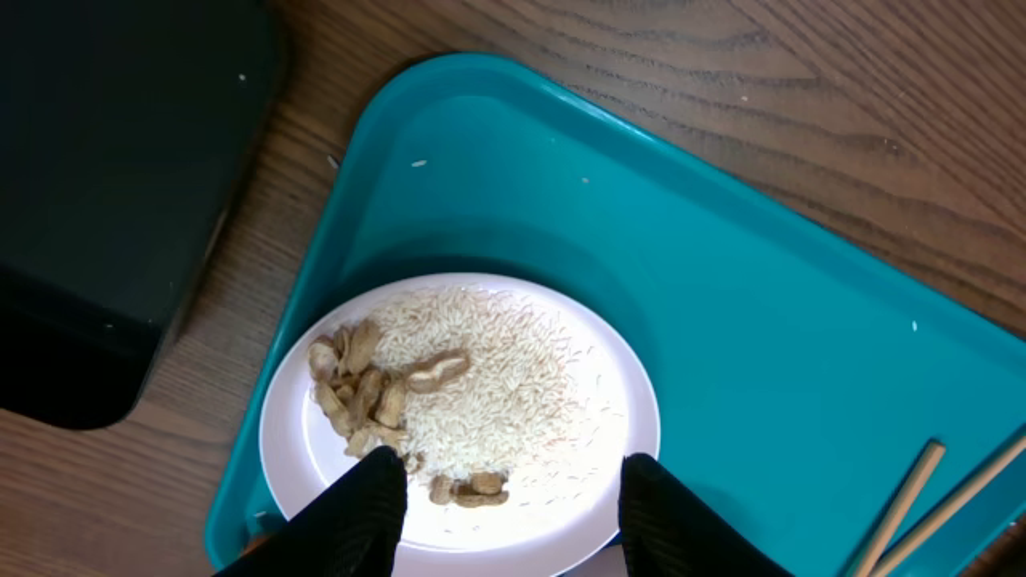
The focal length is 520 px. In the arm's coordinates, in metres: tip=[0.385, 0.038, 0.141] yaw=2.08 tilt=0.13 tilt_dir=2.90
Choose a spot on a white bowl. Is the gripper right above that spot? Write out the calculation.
White bowl: pixel (525, 537)
Going straight down, the gripper lands at: (484, 252)
Offset right in the image ~ 0.021 m
Offset up in the image ~ -0.162 m
Image right, in the arm's axes = (cos(yaw), sin(yaw)) = (cos(2.08), sin(2.08)) = (-0.487, 0.873)
Image up, in the arm's axes = (-sin(yaw), cos(yaw)) = (-0.873, -0.487)
Move = offset right * image right + offset up * image up = 0.021 * (-0.487, 0.873) + (-0.162) * (-0.873, -0.487) = (0.131, 0.097) m
New position = tip + move = (0.385, 0.038) + (0.131, 0.097) = (0.516, 0.135) m
Length of the move = sqrt(0.131**2 + 0.097**2) = 0.163 m
Lined up (within 0.02 m)? 0.163 >= 0.02, so no
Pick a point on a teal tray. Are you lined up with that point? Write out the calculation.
Teal tray: pixel (821, 366)
Going straight down, the gripper lands at: (484, 252)
Offset right in the image ~ 0.170 m
Offset up in the image ~ -0.062 m
Image right, in the arm's axes = (cos(yaw), sin(yaw)) = (cos(2.08), sin(2.08)) = (-0.487, 0.873)
Image up, in the arm's axes = (-sin(yaw), cos(yaw)) = (-0.873, -0.487)
Move = offset right * image right + offset up * image up = 0.170 * (-0.487, 0.873) + (-0.062) * (-0.873, -0.487) = (-0.029, 0.179) m
New position = tip + move = (0.385, 0.038) + (-0.029, 0.179) = (0.356, 0.217) m
Length of the move = sqrt((-0.029)**2 + 0.179**2) = 0.181 m
Lined up (within 0.02 m)? 0.181 >= 0.02, so no
